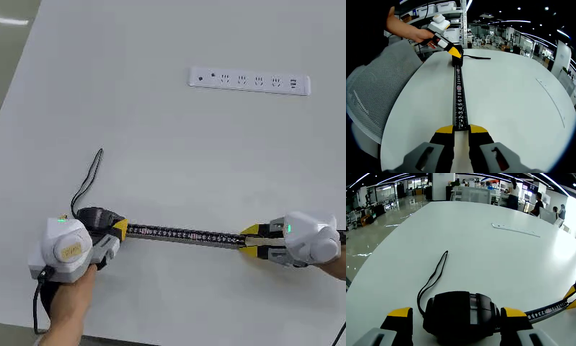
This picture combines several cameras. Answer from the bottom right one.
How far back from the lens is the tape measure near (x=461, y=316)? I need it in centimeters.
approximately 7.5 cm

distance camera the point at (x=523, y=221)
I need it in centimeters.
approximately 60.8 cm

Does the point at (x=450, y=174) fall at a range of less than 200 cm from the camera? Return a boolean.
false

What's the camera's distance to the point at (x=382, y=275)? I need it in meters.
approximately 0.196 m

